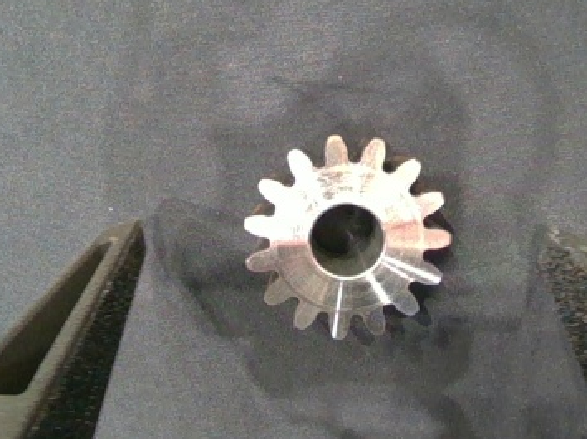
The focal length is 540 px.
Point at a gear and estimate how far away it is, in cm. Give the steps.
Location: (344, 231)
Endpoints: (326, 311), (372, 142)
Span in the image = √((372 − 326)² + (311 − 142)²) = 175 px
Actual span ≈ 3.8 cm
Depth = focal length × actual span ÷ span in the image = 540 × 3.8 ÷ 175 = 11.7 cm
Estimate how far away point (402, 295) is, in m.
0.118
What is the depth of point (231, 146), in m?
0.131
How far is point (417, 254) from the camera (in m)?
0.117
